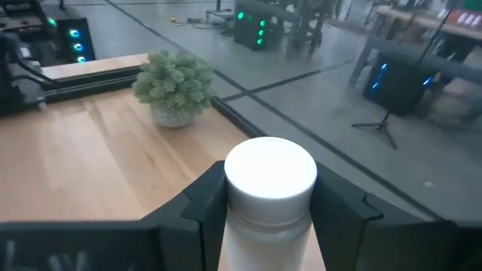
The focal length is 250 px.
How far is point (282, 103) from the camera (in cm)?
249.1
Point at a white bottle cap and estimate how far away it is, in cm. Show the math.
Position in the image: (269, 165)
Edges: (228, 181), (315, 181)
Apparent span = 315 - 228 = 87 px
Real span ≈ 3.1 cm
Depth = focal length * real span / apparent span = 250 * 3.1 / 87 = 8.9 cm
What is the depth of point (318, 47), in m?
3.793
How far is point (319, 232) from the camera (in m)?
0.084
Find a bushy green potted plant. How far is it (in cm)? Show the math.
Position in the image: (171, 86)
Edges: (141, 68), (204, 108)
Apparent span = sqrt((204 - 141)^2 + (108 - 68)^2) = 75 px
Real span ≈ 13.3 cm
Depth = focal length * real span / apparent span = 250 * 13.3 / 75 = 44.3 cm
